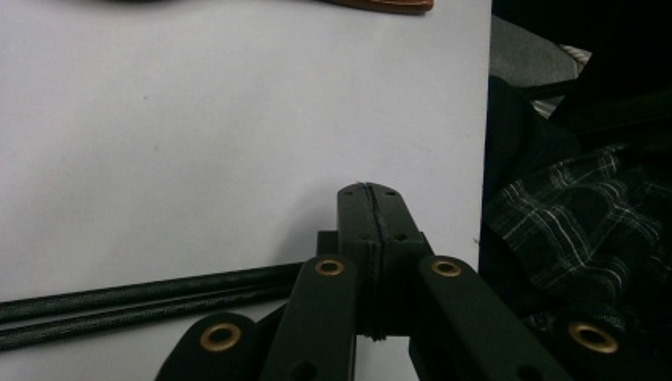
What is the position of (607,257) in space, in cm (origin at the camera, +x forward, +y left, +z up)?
(21.8, -17.4, -4.3)

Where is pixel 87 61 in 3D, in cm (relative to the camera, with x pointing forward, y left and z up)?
(12.3, 8.9, 4.7)

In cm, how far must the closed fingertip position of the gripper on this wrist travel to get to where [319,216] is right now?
1.6

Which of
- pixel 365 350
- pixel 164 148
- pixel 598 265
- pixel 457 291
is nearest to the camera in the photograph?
pixel 457 291

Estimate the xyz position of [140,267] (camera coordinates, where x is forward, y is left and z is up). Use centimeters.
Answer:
(9.6, 5.5, -2.2)

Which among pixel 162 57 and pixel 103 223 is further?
pixel 162 57

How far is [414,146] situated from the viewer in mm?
142

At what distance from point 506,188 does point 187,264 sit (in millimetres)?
209

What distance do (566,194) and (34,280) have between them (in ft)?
0.91

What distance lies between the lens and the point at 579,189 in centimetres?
23.2

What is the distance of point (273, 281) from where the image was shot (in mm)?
102

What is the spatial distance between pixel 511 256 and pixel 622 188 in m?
0.09

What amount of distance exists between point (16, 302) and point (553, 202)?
0.873 feet

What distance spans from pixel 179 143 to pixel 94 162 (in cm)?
2.6

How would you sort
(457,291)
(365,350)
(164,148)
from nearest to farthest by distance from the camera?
(457,291), (365,350), (164,148)

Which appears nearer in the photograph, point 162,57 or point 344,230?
point 344,230

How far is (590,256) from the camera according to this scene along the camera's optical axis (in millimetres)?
225

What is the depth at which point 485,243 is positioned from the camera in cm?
22.9

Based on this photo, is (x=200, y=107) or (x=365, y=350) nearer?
(x=365, y=350)

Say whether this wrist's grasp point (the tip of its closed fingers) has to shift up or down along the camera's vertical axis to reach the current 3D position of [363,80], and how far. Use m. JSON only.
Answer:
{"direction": "up", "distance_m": 0.056}

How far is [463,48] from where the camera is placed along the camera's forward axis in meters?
0.18

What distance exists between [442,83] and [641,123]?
22.7 centimetres

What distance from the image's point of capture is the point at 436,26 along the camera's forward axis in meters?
0.18

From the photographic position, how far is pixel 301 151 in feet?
0.42

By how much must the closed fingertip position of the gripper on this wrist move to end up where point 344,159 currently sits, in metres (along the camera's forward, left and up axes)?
(0.017, 0.006, 0.019)

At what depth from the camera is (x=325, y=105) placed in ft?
0.46

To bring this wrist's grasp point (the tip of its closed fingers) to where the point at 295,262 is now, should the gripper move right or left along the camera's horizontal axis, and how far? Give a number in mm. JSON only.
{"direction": "left", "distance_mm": 22}
